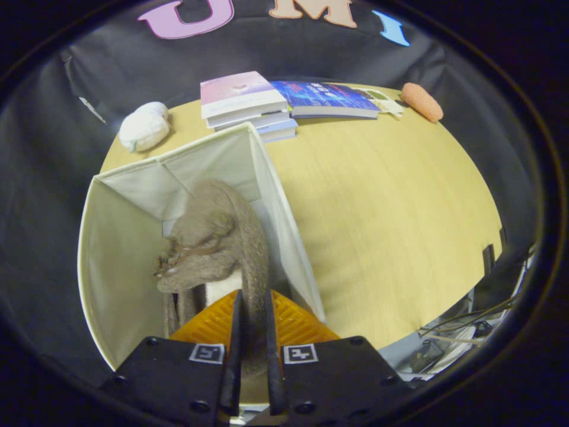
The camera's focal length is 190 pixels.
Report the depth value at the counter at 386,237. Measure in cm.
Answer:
Its depth is about 28.7cm.
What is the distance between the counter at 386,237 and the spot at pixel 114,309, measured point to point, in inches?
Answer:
Roughly 15.1in.
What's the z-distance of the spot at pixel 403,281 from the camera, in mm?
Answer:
Approximately 253mm.
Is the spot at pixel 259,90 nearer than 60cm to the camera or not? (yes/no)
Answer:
Yes.
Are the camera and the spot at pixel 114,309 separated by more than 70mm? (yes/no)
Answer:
Yes.
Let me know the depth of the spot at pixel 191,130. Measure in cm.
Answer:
Roughly 41.3cm from the viewpoint.
